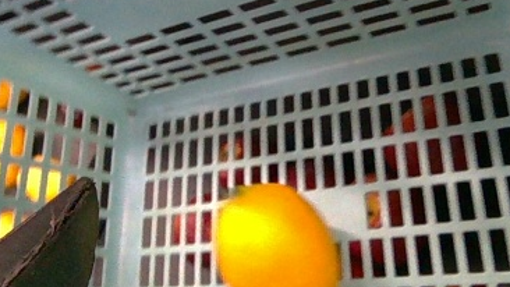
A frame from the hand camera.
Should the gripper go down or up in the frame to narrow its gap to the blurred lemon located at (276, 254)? Down.
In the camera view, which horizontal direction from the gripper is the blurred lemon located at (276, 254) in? Left.
